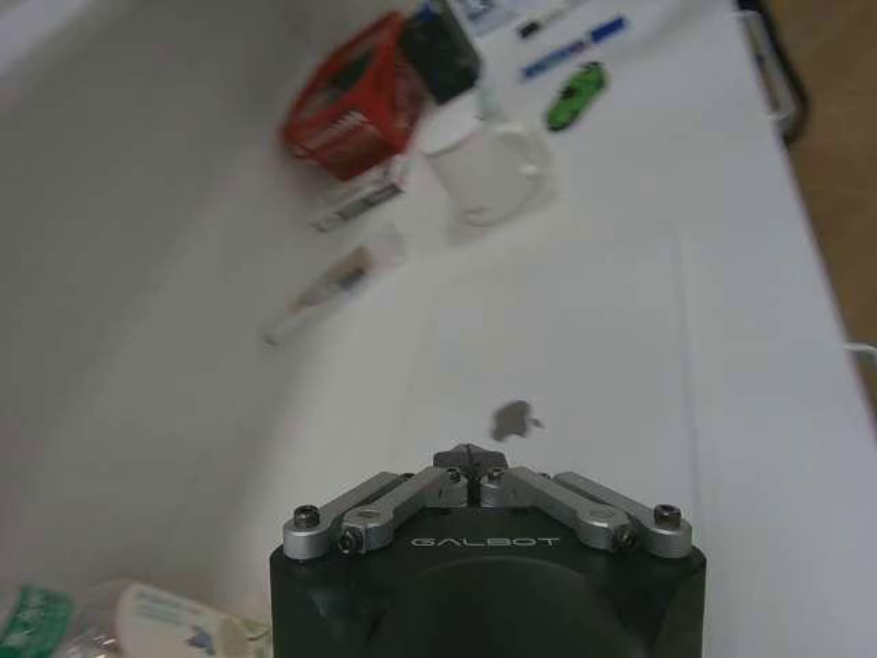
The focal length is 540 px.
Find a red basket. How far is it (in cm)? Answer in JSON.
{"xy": [354, 115], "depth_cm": 71.0}
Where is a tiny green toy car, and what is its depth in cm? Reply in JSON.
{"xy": [585, 85], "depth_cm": 59.0}
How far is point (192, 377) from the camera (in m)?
0.58
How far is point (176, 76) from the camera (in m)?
0.64
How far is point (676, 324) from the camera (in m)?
0.35
